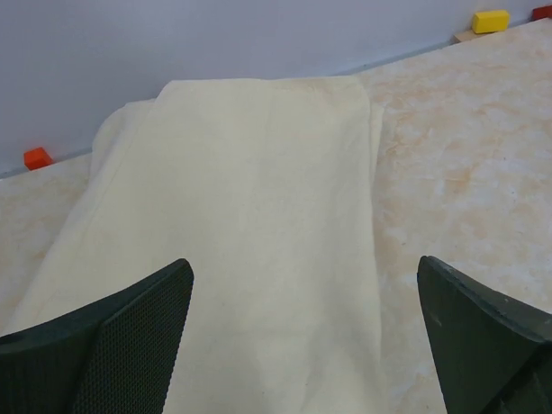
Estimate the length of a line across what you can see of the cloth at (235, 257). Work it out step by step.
Physical span ≈ 29.6 cm
Endpoints: (43, 262), (373, 254)
Span in the image = √((373 − 43)² + (262 − 254)²) = 330 px
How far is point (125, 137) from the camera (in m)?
0.43
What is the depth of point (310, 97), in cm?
45.0
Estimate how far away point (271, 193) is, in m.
0.40
